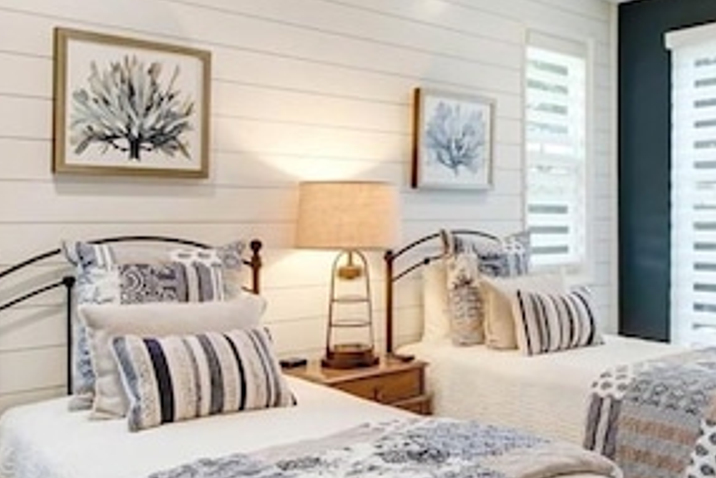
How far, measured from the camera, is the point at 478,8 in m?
4.44

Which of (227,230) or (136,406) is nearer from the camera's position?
(136,406)

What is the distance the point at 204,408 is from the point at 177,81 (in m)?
1.41

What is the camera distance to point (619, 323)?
17.0 ft

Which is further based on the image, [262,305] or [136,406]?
[262,305]

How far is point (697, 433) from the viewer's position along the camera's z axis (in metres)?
2.57

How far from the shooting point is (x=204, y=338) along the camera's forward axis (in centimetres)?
265

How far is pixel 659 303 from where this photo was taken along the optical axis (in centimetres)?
495

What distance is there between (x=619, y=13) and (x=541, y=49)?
844 millimetres

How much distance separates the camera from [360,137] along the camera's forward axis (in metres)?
3.95

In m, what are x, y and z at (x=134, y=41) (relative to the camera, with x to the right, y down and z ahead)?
(-0.82, -0.73, 3.23)

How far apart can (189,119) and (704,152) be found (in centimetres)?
311

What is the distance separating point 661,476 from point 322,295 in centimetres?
178

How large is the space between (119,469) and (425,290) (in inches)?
91.4

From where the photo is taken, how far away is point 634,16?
514cm

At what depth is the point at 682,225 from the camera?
16.0ft

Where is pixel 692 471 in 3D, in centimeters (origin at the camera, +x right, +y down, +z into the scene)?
(113, 79, 255)

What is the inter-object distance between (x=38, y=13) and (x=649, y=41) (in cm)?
361

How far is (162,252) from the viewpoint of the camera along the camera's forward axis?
3.25 m

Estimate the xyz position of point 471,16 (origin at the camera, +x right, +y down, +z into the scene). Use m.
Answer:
(0.63, -1.21, 4.40)

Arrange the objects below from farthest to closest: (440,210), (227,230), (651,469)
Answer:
(440,210) > (227,230) > (651,469)

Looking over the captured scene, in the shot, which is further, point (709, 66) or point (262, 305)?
point (709, 66)

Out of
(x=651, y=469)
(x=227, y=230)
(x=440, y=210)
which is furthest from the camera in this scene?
(x=440, y=210)
